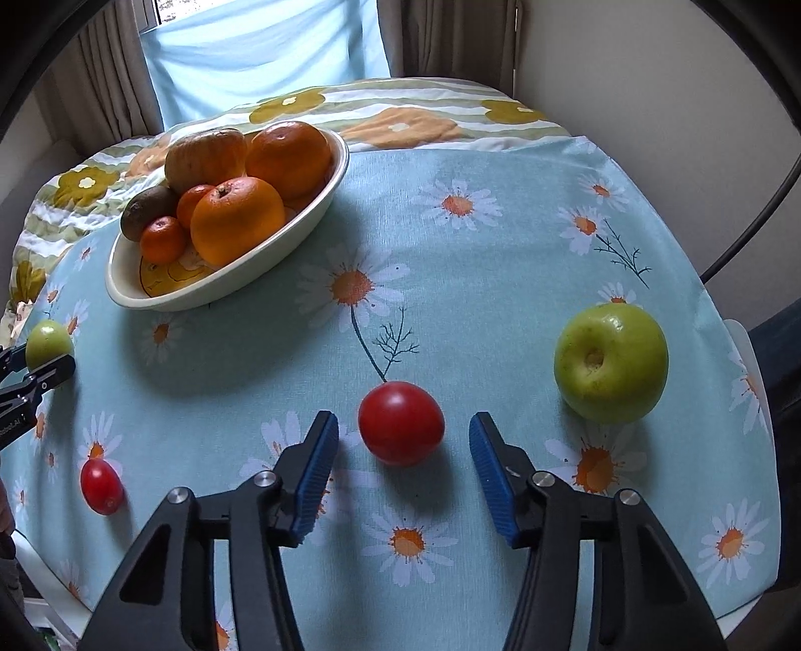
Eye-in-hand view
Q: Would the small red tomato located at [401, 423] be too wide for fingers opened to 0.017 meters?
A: Yes.
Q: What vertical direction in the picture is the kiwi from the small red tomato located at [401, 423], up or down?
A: Up.
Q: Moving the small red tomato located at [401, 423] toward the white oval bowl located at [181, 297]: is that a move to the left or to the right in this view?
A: Left.
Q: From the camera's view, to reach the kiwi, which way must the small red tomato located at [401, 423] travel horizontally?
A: Left.
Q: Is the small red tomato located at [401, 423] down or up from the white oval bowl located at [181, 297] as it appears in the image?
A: Down.
